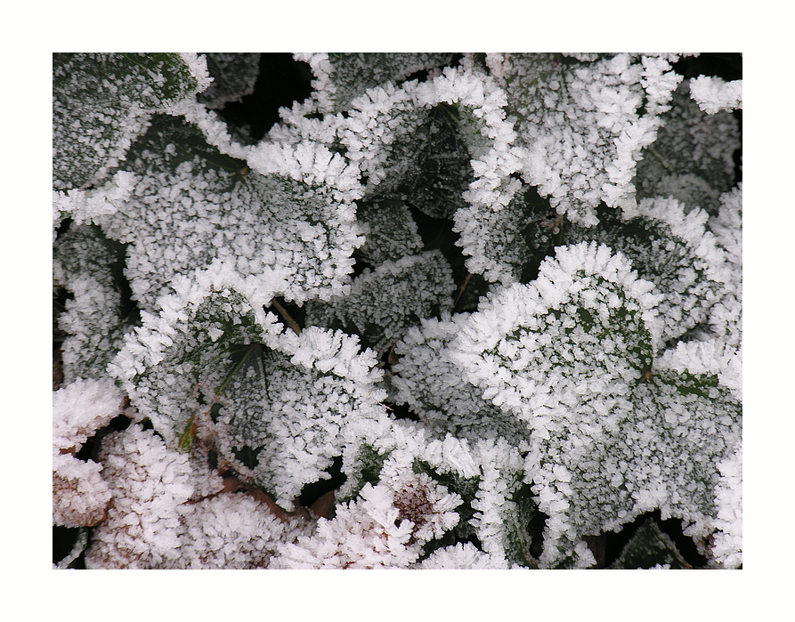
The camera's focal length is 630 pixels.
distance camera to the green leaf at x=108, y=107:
107 millimetres
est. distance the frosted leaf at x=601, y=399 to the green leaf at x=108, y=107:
98 millimetres
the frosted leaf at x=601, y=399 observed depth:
109 millimetres
